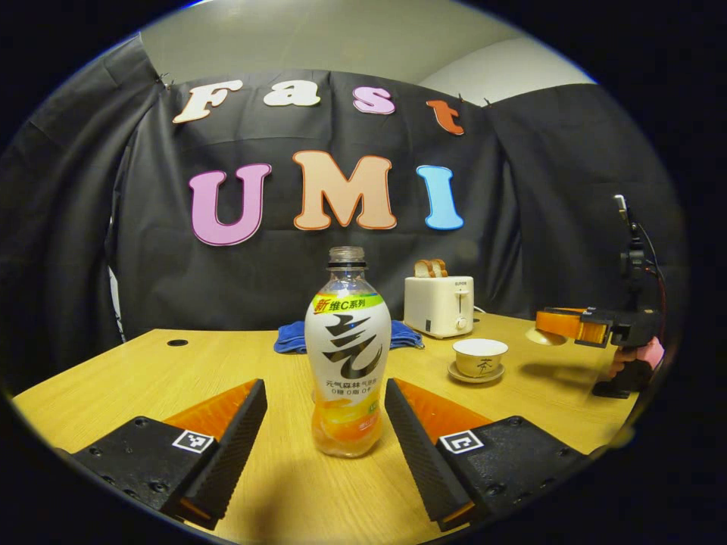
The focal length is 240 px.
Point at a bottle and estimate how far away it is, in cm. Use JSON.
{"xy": [346, 319], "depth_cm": 15.6}
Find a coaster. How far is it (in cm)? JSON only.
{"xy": [453, 369], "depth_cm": 31.5}
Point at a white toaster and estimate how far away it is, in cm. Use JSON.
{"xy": [437, 296], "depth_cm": 55.9}
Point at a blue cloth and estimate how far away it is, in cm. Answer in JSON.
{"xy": [288, 343], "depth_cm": 51.3}
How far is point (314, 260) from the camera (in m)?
0.810
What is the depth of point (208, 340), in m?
0.583
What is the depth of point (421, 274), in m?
0.681
